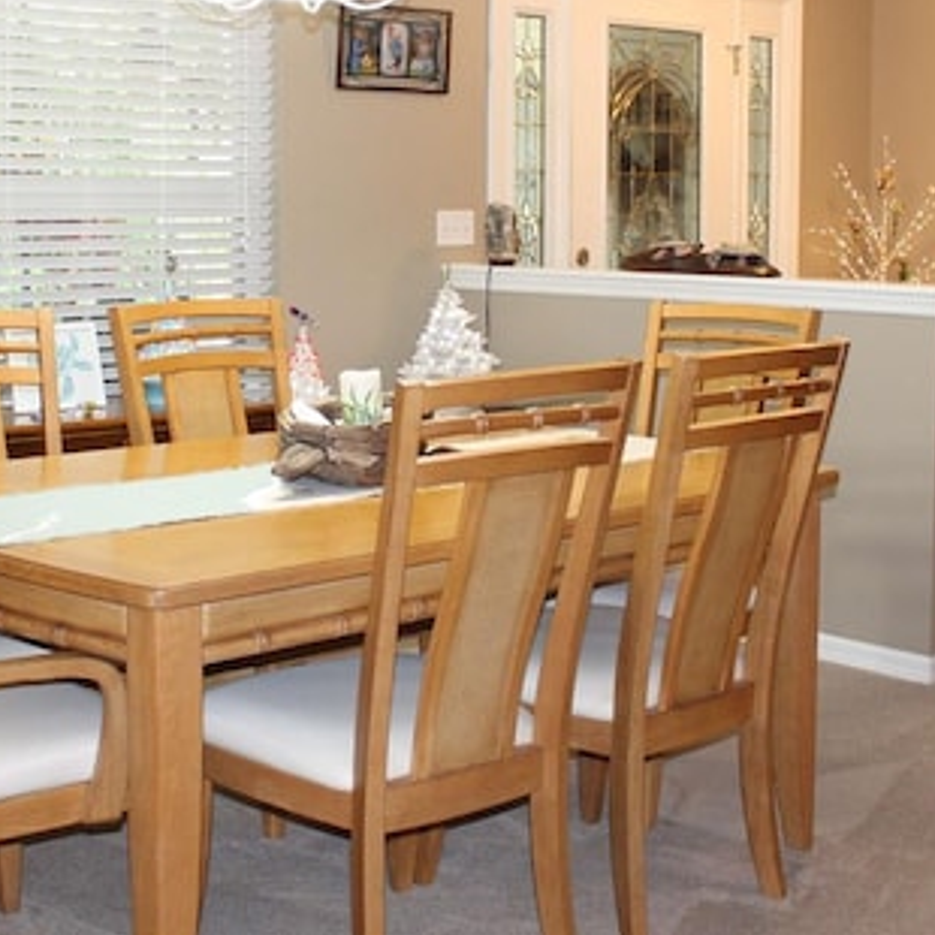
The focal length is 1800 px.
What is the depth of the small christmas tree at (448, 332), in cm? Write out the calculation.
Edge pixels: (404, 364), (498, 364)
True span: about 26.3 cm
Span in the image = 498 - 404 = 94 px
Distance = focal length * true span / span in the image = 1800 * 26.3 / 94 = 503.6 cm
